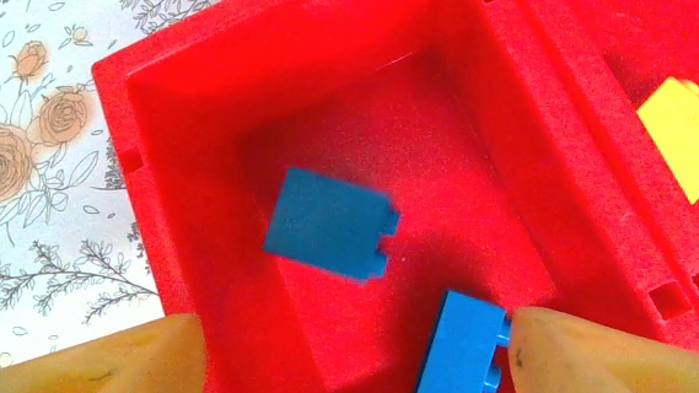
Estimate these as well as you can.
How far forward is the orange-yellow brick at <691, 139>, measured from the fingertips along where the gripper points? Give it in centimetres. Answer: About 7.2 cm.
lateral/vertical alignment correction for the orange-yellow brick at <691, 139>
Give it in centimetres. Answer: Right by 10.9 cm, then up by 1.1 cm.
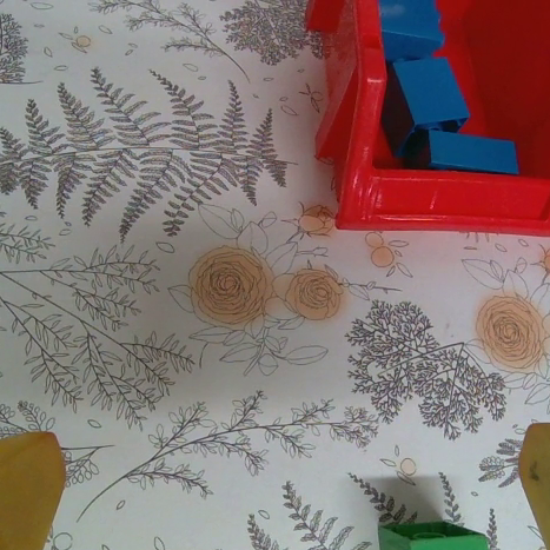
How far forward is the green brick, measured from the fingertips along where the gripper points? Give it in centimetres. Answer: About 4.0 cm.
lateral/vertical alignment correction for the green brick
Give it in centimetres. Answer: Right by 5.5 cm, then down by 9.0 cm.
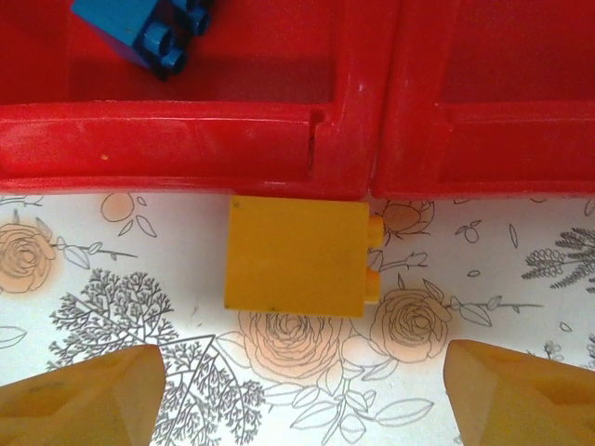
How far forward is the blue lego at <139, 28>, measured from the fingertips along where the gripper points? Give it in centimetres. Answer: About 4.6 cm.
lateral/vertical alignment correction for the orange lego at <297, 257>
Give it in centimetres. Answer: Left by 0.2 cm, then up by 2.1 cm.
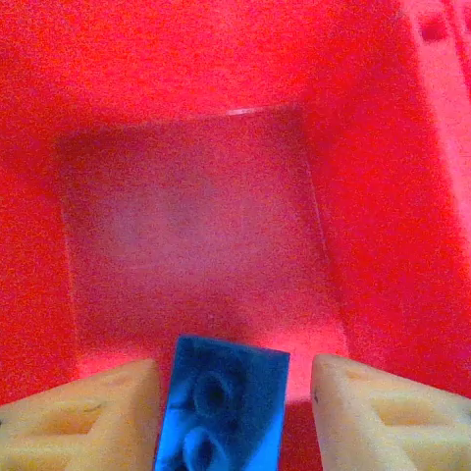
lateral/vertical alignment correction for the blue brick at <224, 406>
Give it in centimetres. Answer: Left by 0.3 cm, then down by 1.1 cm.
